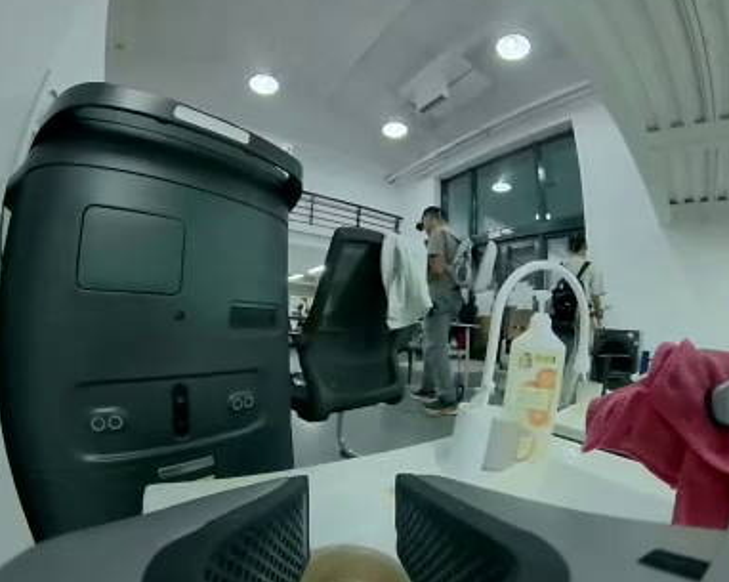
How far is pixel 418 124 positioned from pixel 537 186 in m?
2.811

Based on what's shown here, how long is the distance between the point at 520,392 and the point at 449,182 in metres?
7.282

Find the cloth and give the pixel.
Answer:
(686, 430)

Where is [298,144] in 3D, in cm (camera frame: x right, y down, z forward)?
(-133.0, -311.2, 576.8)

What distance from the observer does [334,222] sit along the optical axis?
6.261 meters

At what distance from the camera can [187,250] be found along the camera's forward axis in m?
0.420

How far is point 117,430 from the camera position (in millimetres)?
305

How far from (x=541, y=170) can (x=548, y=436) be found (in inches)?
236.17

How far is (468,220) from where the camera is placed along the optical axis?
20.844 feet

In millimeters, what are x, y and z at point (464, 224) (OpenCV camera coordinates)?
(2261, -1548, 6440)

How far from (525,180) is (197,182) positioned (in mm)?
6206

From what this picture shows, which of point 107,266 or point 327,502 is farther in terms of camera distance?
point 107,266

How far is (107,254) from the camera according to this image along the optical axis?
12.76 inches

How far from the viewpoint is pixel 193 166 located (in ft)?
1.404

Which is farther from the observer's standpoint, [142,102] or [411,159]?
[411,159]

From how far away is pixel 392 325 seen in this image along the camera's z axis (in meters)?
0.913

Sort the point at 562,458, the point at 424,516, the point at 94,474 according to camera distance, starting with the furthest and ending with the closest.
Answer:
the point at 562,458 > the point at 94,474 > the point at 424,516

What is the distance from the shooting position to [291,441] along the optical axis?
2.009 feet
